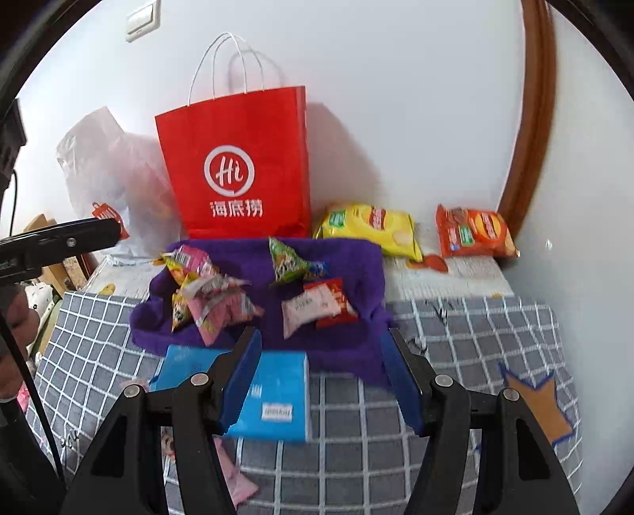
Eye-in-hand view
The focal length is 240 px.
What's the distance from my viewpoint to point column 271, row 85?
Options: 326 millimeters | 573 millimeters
326 millimeters

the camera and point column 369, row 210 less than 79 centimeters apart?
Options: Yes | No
Yes

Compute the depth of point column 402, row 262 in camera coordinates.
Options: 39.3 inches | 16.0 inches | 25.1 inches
16.0 inches

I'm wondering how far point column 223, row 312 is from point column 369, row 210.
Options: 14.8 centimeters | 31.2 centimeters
31.2 centimeters

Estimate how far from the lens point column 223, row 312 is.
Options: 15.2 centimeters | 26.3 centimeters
26.3 centimeters

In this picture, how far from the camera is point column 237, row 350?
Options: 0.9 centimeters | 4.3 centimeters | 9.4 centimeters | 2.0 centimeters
9.4 centimeters

